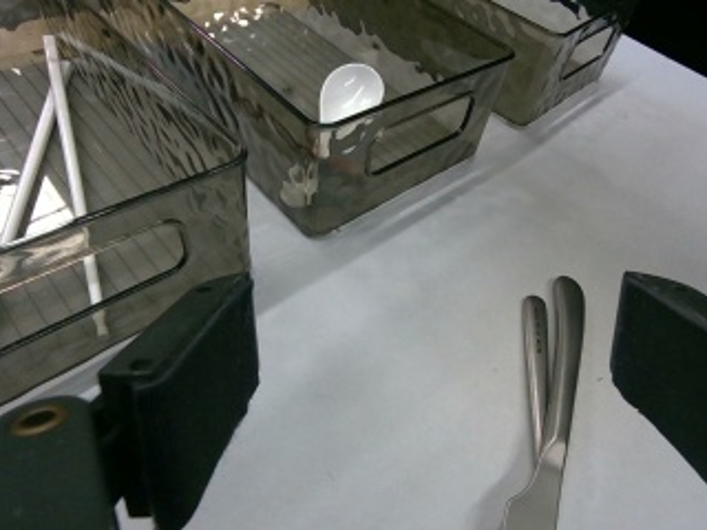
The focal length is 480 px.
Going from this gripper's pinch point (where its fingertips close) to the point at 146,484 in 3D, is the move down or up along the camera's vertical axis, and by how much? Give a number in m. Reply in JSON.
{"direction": "down", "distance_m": 0.022}

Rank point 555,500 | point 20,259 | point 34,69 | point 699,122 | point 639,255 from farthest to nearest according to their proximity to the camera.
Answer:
point 699,122 > point 34,69 > point 639,255 > point 555,500 > point 20,259

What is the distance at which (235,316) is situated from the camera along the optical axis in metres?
0.087

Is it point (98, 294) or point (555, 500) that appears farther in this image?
point (98, 294)

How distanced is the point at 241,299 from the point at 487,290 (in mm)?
198

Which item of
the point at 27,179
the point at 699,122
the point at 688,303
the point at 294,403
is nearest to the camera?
the point at 688,303

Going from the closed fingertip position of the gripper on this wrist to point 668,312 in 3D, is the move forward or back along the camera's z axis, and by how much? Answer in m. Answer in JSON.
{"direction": "back", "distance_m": 0.035}

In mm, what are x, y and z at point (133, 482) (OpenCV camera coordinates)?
(-30, 30, 69)

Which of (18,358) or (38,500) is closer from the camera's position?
(38,500)

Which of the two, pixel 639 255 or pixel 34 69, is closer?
pixel 639 255

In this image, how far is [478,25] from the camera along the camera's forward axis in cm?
34.3

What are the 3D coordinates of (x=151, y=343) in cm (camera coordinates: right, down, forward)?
(-2.9, 1.1, 7.3)

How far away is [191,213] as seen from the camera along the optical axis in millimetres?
196

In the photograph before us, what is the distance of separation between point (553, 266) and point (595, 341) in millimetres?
53

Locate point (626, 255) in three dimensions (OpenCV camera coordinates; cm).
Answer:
(17.5, -0.6, 29.2)

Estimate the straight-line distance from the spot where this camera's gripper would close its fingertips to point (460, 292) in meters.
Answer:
0.154

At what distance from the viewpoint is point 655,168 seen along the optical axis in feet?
1.166

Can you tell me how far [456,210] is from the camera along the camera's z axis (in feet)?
0.989

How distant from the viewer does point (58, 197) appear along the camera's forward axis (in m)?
0.273

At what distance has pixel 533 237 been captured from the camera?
294 millimetres

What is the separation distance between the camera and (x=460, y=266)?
274 mm

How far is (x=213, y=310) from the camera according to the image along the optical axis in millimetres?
82

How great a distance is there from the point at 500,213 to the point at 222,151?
17.7 centimetres

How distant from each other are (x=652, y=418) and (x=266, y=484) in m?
0.153

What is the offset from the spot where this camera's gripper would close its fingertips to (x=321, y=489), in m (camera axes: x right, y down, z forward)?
(-0.033, 0.082, 0.080)

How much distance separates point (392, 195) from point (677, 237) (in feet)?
0.654

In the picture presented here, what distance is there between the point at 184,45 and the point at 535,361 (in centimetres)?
25.9
